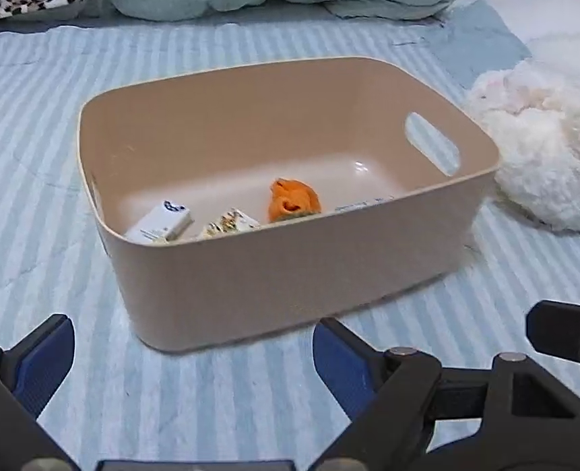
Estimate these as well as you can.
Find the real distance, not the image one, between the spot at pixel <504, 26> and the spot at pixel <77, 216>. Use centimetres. 78.3 cm
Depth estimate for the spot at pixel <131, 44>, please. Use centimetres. 71.3 cm
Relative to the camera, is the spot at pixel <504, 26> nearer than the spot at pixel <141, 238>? nope
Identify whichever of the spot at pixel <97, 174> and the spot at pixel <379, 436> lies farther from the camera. the spot at pixel <97, 174>
